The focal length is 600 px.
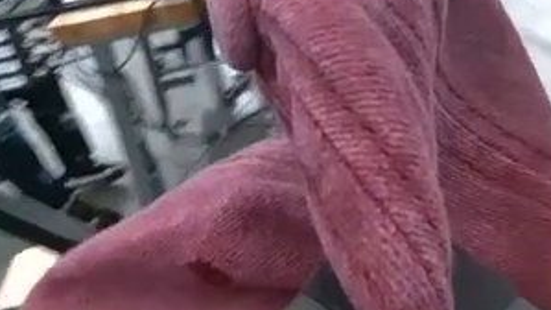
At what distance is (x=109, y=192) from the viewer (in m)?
2.267

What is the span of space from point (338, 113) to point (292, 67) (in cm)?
1.1

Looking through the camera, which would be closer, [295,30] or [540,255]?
[295,30]

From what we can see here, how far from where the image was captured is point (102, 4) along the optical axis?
60.83 inches

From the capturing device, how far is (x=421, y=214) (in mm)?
77

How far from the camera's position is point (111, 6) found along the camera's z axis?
4.985 feet

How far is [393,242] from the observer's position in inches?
2.91

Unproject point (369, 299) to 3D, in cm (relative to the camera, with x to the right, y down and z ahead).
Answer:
(1.1, 1.7, 7.0)

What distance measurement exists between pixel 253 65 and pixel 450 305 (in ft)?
0.165

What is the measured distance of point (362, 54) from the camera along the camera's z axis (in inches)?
3.45

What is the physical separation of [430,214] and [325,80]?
25 millimetres

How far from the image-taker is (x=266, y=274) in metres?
0.113

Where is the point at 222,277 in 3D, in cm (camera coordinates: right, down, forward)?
(-1.0, 2.3, 11.6)

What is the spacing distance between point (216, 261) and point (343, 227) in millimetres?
44

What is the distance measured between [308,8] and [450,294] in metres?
0.048

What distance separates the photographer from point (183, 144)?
2.508 metres

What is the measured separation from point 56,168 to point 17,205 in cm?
192.2

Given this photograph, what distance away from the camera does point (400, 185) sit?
78 millimetres

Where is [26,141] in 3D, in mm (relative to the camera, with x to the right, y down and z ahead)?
(-827, -47, 2082)
